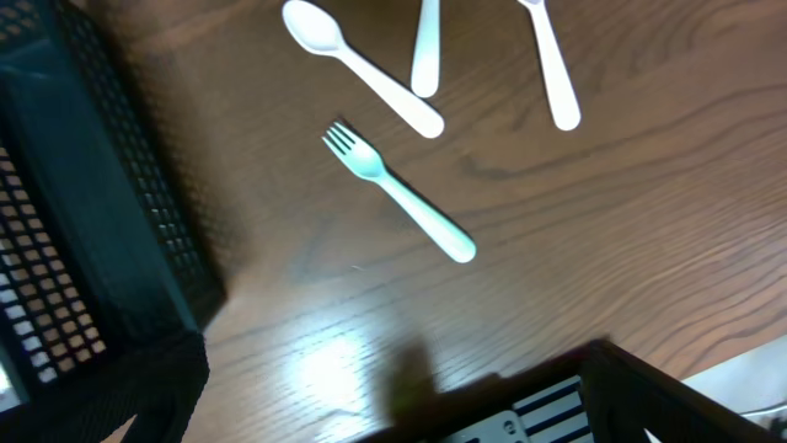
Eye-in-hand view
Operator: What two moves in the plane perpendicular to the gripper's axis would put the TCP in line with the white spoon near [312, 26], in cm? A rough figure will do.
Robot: left by 6, then up by 8
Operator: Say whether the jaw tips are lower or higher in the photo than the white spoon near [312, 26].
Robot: Lower.
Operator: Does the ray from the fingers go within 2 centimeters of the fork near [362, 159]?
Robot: No.
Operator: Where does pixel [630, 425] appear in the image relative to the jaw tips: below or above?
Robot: Below.
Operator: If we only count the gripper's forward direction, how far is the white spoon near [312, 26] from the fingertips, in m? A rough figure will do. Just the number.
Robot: 0.28
